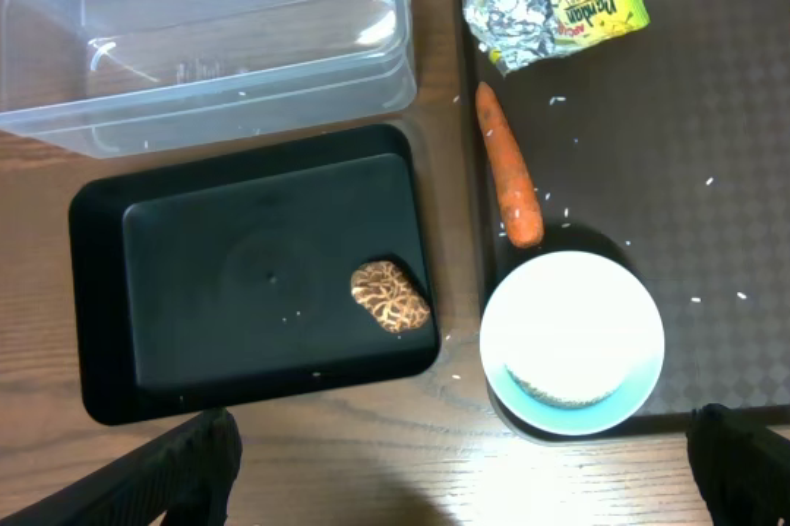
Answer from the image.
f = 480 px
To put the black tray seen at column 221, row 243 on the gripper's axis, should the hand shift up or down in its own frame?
In the end effector's frame, the vertical direction toward the black tray seen at column 221, row 243 is down.

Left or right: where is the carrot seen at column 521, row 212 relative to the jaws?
Right, no doubt.

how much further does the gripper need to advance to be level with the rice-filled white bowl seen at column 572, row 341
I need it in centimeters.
Roughly 21.5 centimeters ahead of the tips.

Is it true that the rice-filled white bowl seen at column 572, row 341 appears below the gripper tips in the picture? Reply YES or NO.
NO.

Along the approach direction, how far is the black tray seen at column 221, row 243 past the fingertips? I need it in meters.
It's 0.285 meters.

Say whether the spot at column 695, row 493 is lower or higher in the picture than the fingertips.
The spot at column 695, row 493 is lower in the picture.

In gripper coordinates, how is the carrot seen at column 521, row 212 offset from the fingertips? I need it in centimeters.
Using the gripper's own axes, the move from the fingertips to the carrot seen at column 521, row 212 is 4.1 centimeters right, 4.6 centimeters down and 25.4 centimeters forward.

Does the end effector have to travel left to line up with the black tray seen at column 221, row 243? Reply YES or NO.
YES

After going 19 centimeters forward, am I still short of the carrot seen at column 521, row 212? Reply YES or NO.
YES

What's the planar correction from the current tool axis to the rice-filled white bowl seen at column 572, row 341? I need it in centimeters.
The in-plane displacement from the gripper axis to the rice-filled white bowl seen at column 572, row 341 amounts to 7.9 centimeters right and 13.1 centimeters down.

